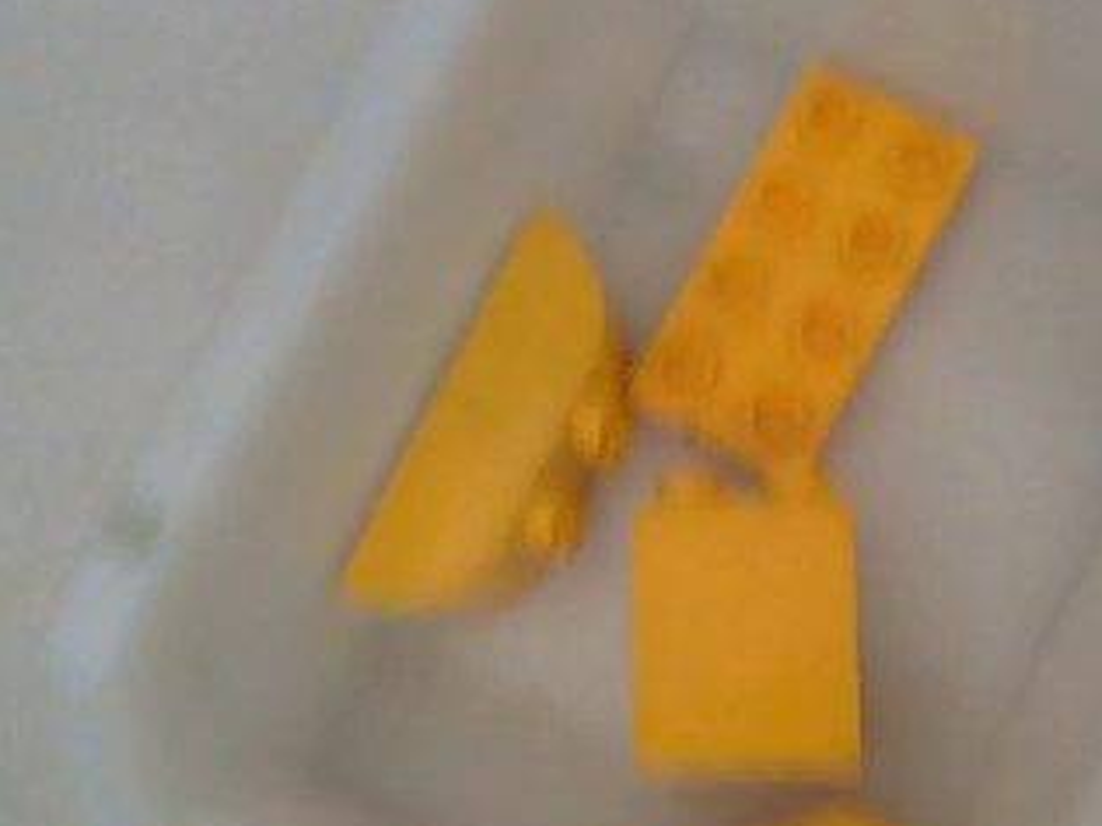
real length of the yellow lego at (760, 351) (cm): 6.3
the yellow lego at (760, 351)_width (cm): 3.1
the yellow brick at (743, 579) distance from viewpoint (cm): 19.0
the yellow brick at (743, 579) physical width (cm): 3.0
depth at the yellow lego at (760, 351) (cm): 21.7
